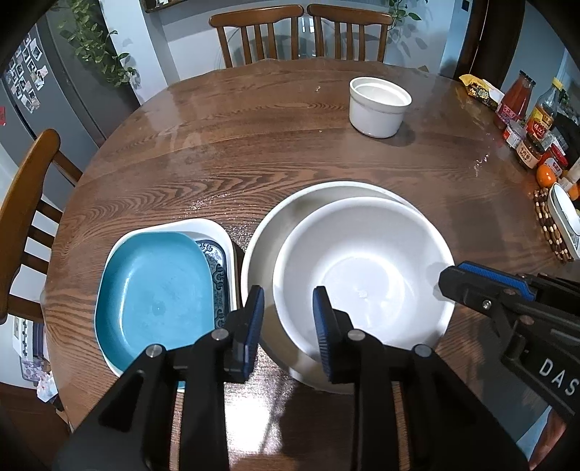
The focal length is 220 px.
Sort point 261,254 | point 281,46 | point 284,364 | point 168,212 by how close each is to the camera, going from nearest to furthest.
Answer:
point 284,364
point 261,254
point 168,212
point 281,46

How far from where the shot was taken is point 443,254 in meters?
0.118

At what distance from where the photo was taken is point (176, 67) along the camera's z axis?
896 millimetres

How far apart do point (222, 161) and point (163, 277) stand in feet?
0.504

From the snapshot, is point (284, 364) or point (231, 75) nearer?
point (284, 364)

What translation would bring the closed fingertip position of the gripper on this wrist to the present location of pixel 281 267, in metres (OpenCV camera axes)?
(-0.006, -0.017, 0.003)

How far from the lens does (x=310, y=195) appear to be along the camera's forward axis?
155mm

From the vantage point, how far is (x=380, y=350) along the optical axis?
0.066 meters

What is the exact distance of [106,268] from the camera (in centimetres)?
16.1

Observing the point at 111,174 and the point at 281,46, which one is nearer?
the point at 111,174

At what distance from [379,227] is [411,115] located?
0.282 meters

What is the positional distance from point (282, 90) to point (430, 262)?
359 mm

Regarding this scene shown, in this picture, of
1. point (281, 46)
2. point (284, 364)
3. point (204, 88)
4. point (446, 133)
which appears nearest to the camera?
point (284, 364)

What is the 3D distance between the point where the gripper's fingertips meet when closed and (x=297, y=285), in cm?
1.2

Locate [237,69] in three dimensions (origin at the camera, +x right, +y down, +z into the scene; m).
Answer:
(-0.125, -0.394, 0.402)

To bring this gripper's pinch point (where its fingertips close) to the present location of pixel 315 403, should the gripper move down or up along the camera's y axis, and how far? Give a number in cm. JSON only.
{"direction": "down", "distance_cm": 9.2}

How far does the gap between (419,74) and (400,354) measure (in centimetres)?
65.5

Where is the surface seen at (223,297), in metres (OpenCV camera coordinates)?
(-0.053, 0.048, 0.165)

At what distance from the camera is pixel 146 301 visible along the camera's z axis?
0.536 feet

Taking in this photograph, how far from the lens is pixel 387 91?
0.239m

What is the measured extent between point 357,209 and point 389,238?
0.032 metres

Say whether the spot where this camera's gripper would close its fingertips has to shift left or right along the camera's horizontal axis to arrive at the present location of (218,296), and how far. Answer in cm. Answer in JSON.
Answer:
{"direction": "left", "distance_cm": 5.5}

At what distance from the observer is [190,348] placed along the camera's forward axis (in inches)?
2.94

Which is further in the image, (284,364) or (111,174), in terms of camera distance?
(111,174)

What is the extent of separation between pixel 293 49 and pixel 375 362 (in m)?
1.162

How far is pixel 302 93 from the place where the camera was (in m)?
0.320

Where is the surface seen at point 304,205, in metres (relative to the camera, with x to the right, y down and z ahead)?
(0.009, -0.023, 0.157)
